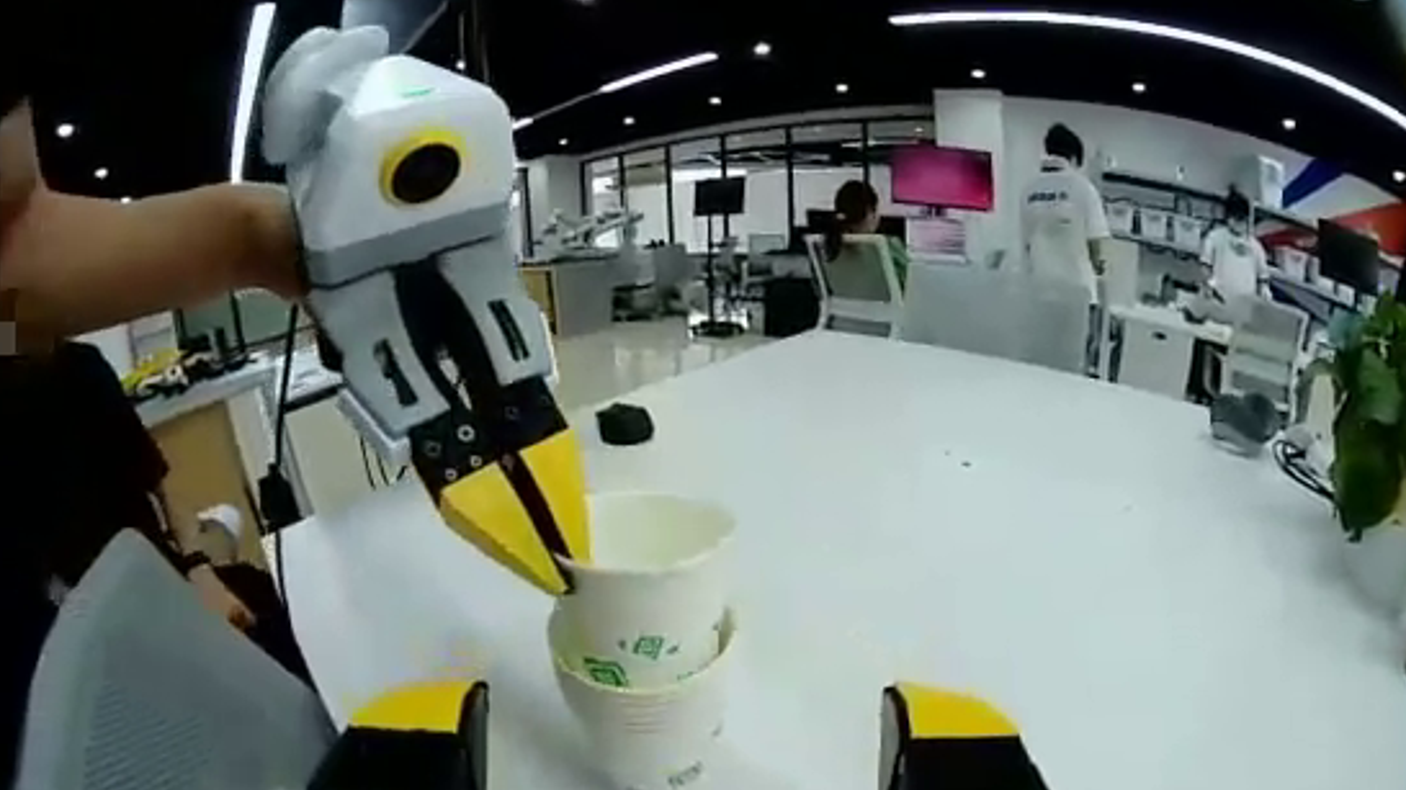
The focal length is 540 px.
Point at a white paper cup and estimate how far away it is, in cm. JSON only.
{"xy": [645, 603], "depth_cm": 16.2}
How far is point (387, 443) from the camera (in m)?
0.153
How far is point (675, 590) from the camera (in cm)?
16.3
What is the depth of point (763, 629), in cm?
34.3
